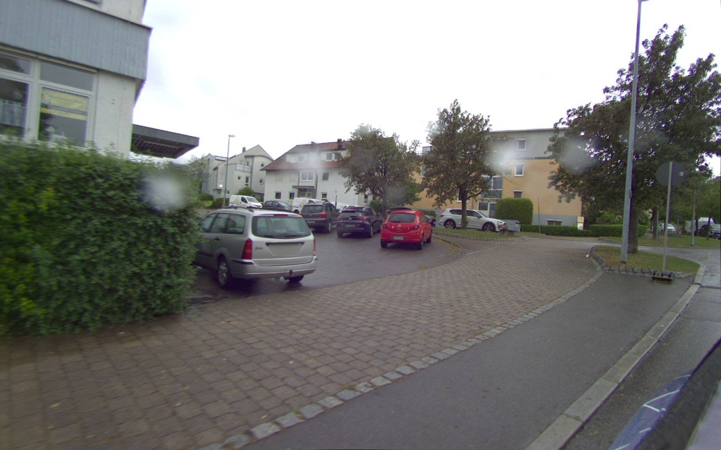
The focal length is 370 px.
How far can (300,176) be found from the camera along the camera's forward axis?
5401 cm

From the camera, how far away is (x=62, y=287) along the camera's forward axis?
4246 millimetres

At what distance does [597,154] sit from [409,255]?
8957mm

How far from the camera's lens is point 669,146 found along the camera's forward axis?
40.4 ft

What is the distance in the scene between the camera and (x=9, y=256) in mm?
3961

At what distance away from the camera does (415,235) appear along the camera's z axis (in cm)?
1435

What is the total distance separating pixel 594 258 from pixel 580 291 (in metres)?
6.97

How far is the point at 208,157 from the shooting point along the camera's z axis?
225 feet

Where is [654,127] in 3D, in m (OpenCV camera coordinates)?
(10.78, -3.23, 13.43)

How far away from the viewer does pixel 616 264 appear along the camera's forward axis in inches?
431

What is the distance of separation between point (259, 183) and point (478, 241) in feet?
172

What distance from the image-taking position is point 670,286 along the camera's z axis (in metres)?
8.62

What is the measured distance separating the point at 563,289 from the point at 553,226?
2840 centimetres

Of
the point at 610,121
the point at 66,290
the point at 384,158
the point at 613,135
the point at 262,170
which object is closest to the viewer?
the point at 66,290

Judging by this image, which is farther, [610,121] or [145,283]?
[610,121]

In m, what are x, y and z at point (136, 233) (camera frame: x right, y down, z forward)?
(-2.80, 0.16, 4.78)

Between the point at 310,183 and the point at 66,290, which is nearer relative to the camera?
the point at 66,290

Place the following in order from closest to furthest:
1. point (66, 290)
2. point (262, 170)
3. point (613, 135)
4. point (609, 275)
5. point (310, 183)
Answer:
point (66, 290) → point (609, 275) → point (613, 135) → point (310, 183) → point (262, 170)

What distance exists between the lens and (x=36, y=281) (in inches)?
160

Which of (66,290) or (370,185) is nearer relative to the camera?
(66,290)

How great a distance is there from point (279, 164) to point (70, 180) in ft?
177

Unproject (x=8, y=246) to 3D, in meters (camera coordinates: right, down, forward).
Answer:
(-3.69, 0.26, 3.96)

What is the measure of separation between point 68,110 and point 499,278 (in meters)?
10.9
